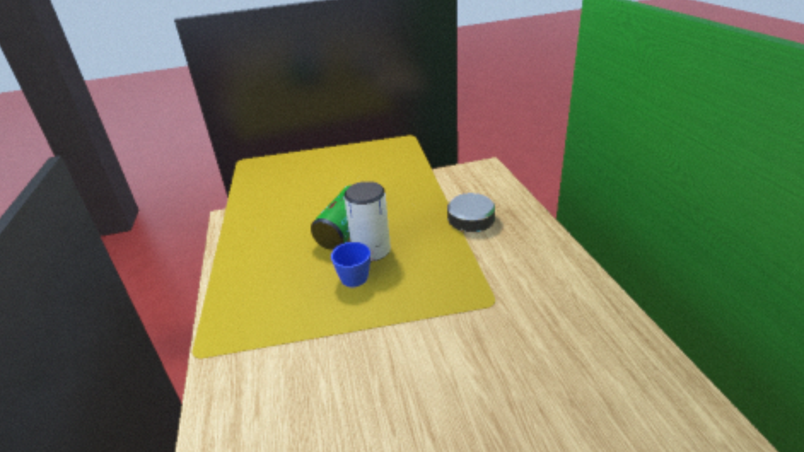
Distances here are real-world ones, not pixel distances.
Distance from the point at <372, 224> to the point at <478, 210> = 0.202 metres
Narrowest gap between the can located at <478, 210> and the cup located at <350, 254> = 0.175 metres
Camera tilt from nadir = 54°
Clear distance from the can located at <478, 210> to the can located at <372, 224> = 0.118 metres
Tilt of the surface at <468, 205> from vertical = 90°
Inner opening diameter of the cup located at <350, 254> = 0.056 metres
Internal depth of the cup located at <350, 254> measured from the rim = 0.043 metres
